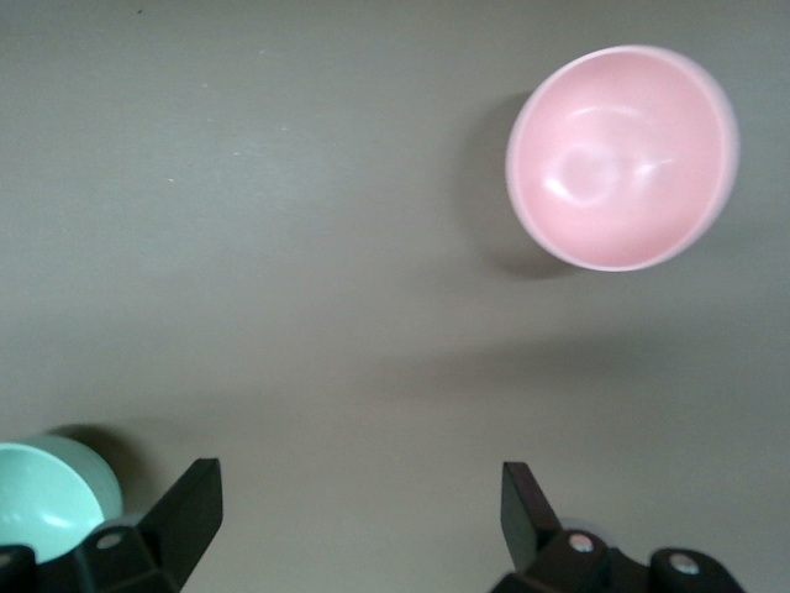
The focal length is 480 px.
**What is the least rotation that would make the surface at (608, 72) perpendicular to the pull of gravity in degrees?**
54°

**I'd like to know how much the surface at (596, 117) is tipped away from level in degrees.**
25°

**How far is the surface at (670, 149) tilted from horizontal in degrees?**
44°

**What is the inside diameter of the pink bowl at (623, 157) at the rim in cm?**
13.0 centimeters

